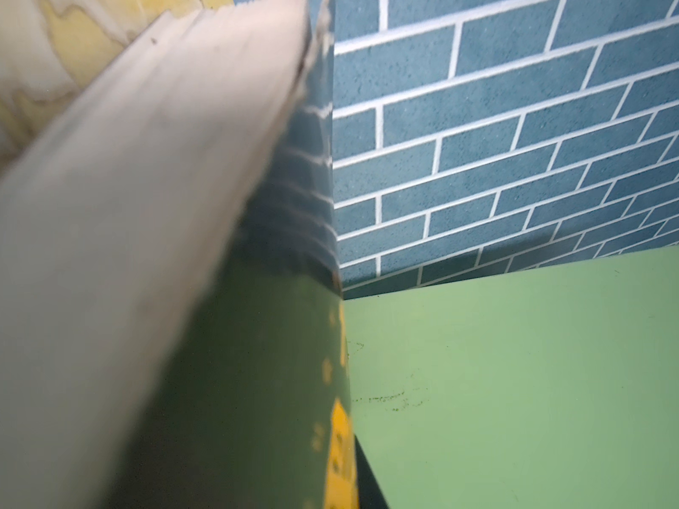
- depth from camera for point (439, 286)
(Unit: centimetres) Format: JSON
- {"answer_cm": 29}
- So which is further, point (657, 68) or point (627, 352)? Format: JSON
- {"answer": "point (657, 68)"}
- How big is the depth gap between point (520, 174) and point (341, 93)? (Unit: centimetres) Format: JSON
- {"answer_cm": 12}
- What's the depth to point (606, 460)? (Unit: centimetres) Format: JSON
- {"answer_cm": 18}
